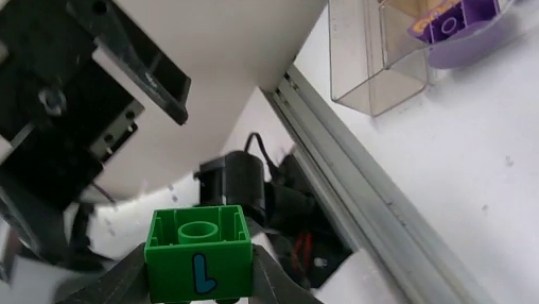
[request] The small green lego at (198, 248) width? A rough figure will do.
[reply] approx. 3 centimetres
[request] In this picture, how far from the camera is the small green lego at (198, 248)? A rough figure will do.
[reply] approx. 12 centimetres
